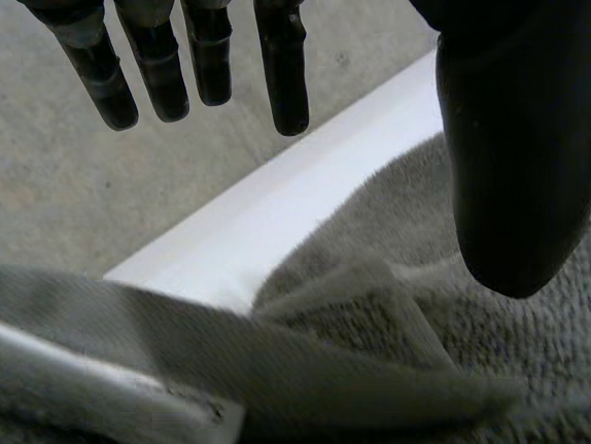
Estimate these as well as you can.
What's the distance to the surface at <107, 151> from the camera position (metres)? Approx. 0.537 metres
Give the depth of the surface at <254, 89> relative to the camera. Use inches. Approx. 24.1 inches
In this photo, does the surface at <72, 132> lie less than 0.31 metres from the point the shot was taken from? No
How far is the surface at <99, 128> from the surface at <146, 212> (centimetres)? Approx. 12.9 centimetres
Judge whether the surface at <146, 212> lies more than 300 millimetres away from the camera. Yes
